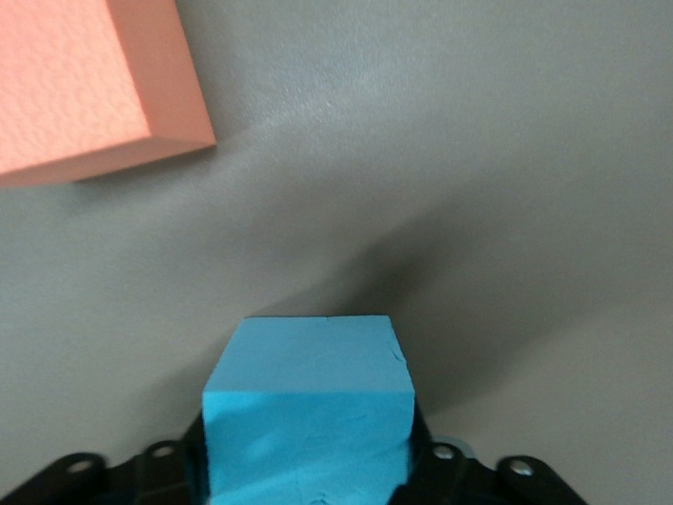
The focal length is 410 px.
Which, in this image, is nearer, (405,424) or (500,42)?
(405,424)

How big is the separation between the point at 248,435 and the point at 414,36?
0.147m

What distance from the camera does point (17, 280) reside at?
16.5 cm

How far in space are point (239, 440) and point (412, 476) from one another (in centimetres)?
5.1

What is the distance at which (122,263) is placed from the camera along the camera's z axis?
16.4cm

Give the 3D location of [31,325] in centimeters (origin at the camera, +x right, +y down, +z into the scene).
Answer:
(-12.9, 2.9, 16.9)

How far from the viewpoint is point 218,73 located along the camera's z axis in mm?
150

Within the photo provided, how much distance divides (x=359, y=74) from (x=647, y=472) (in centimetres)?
22.5

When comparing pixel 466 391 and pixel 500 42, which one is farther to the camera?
pixel 466 391

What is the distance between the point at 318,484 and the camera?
12.2 centimetres

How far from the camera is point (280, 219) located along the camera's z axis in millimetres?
162

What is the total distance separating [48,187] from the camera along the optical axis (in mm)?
157

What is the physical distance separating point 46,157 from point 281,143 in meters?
0.079

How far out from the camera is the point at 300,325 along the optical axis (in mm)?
162

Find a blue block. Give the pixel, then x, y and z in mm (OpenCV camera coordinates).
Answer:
[307, 405], at (-9, 43, 117)

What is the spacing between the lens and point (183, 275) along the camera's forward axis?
16.6 centimetres

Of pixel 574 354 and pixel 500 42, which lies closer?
pixel 500 42

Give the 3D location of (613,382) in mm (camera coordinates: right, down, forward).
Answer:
(124, 57, 182)
